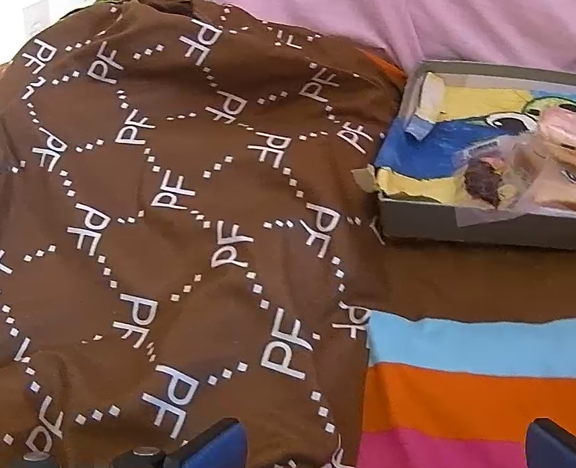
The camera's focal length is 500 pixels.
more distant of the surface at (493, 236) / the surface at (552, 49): The surface at (552, 49)
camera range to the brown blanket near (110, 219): 12.3 in
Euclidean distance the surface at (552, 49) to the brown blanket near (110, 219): 17.2 in
